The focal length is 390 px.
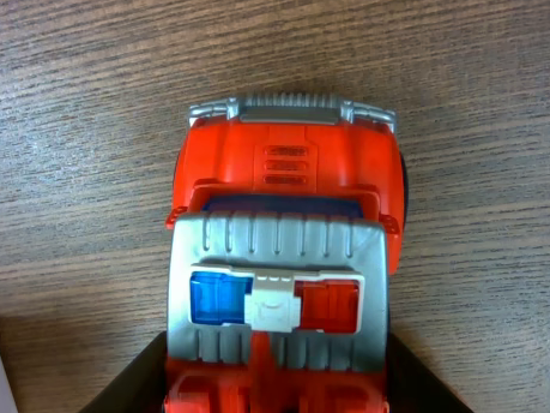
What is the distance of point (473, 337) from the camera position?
14.4cm

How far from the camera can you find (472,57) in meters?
0.118

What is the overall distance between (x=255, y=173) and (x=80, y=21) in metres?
0.089

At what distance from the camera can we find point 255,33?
120 millimetres

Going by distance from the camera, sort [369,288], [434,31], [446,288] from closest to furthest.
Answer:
1. [369,288]
2. [434,31]
3. [446,288]

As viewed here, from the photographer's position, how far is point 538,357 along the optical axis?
0.144 m

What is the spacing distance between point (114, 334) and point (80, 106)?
0.285ft

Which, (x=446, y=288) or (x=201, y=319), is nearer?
(x=201, y=319)

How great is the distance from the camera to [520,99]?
0.120 metres

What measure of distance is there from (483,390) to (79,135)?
17.7 cm

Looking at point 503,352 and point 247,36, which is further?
point 503,352

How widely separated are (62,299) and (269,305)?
116 mm

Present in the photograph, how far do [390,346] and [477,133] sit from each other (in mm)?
81

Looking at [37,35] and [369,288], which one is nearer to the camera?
[369,288]

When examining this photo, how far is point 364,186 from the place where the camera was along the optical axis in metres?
0.079

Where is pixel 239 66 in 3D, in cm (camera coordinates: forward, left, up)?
(12.3, 1.1, 4.4)

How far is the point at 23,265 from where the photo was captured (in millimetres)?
148

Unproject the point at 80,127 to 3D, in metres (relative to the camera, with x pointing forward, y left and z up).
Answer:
(0.132, 0.066, 0.027)

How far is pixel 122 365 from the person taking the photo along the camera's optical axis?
6.20 inches

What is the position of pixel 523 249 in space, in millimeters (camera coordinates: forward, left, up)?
(133, -87, -15)

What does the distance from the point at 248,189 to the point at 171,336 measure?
1.24 inches

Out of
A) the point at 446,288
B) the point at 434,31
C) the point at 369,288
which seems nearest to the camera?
the point at 369,288

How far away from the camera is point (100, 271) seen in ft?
0.481
